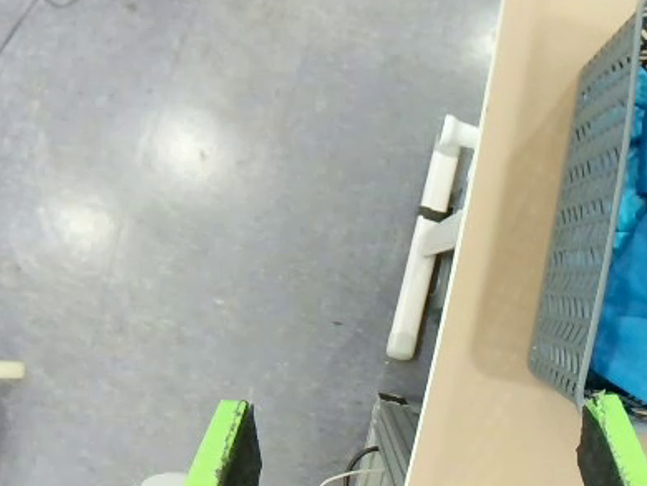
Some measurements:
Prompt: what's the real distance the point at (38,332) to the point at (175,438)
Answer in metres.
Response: About 0.4 m.

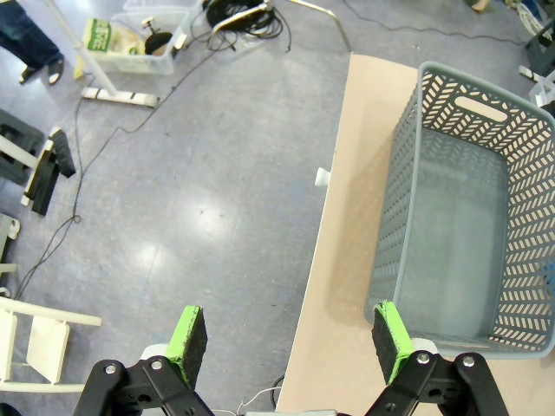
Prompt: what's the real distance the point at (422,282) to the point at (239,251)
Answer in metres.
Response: About 0.9 m.

